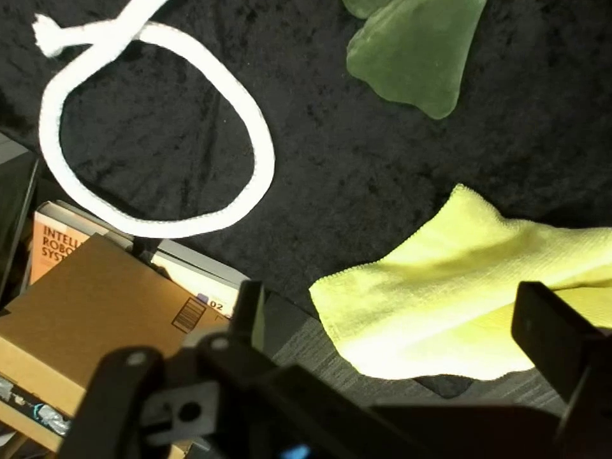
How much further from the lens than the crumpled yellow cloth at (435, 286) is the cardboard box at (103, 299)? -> Around 48.5 centimetres.
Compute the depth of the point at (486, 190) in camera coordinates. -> Around 30.5 centimetres.
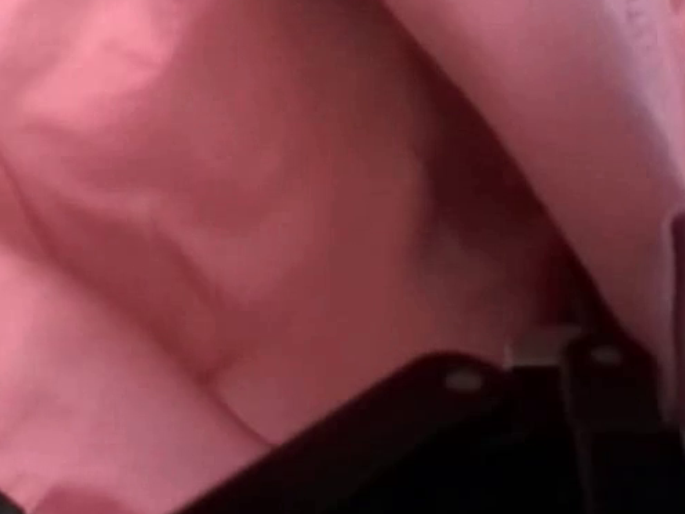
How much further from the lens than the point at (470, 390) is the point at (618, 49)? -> Around 2.0 centimetres.
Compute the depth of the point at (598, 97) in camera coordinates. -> Around 14.0 centimetres.
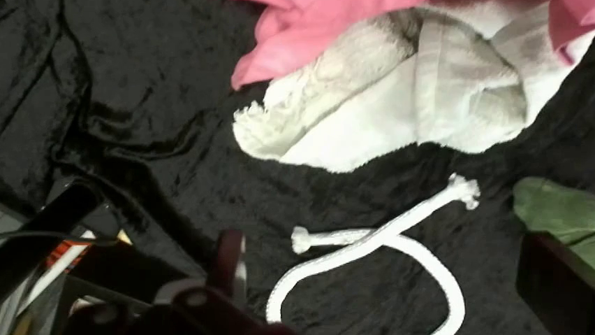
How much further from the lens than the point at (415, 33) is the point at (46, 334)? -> Around 129.3 centimetres.
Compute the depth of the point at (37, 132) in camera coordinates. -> Around 45.1 centimetres.
